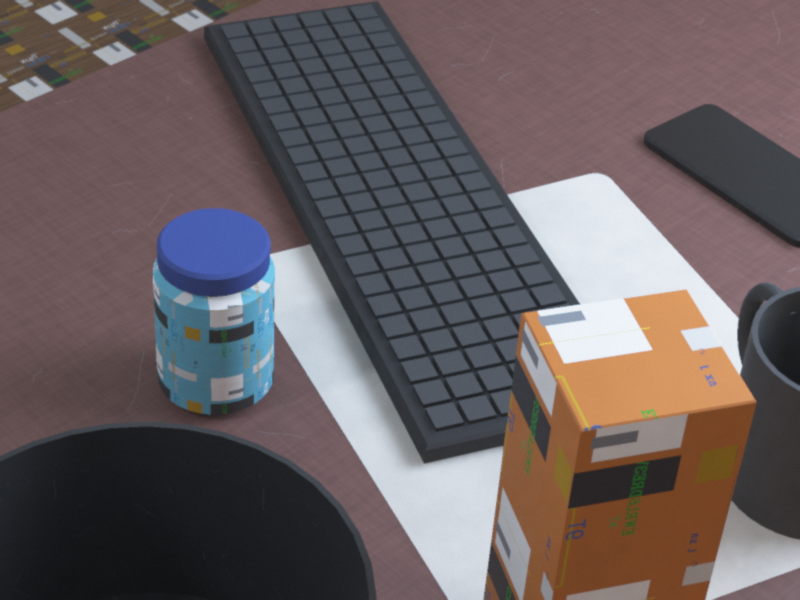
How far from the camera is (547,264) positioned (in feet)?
3.47

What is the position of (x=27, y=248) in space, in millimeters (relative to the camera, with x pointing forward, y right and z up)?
(1063, -224, 31)

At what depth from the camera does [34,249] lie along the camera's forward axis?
41.83 inches

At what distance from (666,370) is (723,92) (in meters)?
0.58

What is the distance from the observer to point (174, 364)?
3.088ft

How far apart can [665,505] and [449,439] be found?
0.791 ft

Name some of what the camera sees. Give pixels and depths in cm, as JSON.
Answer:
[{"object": "keyboard", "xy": [395, 213], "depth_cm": 108.1}, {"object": "mug", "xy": [775, 409], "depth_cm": 87.8}]

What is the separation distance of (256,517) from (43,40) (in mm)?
2057

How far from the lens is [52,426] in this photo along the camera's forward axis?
95.0 cm

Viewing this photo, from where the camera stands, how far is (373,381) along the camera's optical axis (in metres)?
0.99

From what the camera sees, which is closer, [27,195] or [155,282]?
[155,282]

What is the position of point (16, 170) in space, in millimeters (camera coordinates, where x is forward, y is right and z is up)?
(1121, -243, 82)

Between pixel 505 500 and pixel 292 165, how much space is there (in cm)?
39.8

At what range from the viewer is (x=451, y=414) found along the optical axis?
95.0 cm

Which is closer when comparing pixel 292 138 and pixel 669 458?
pixel 669 458

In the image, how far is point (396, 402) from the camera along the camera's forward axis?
968 mm

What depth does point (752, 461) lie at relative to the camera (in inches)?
35.75

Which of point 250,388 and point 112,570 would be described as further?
point 250,388
